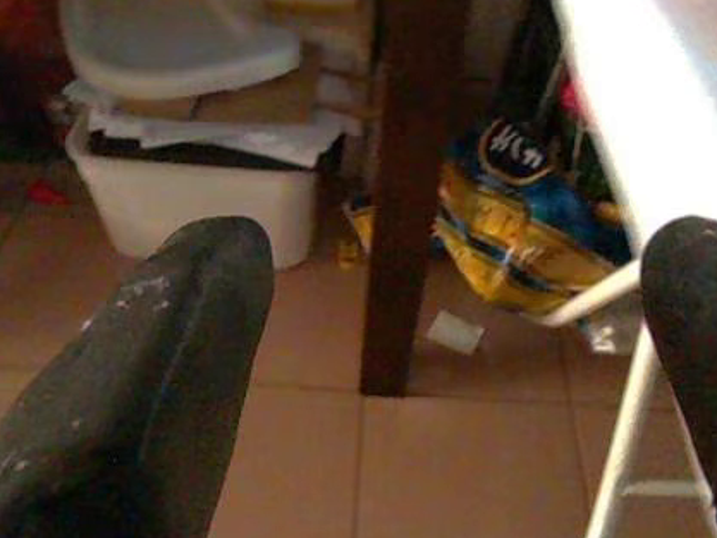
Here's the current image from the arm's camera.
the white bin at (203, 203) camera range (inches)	35.9
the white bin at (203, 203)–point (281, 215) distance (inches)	3.9
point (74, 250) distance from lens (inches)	40.3
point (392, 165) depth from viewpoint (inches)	24.1
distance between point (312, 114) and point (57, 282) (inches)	16.8
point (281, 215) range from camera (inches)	36.2
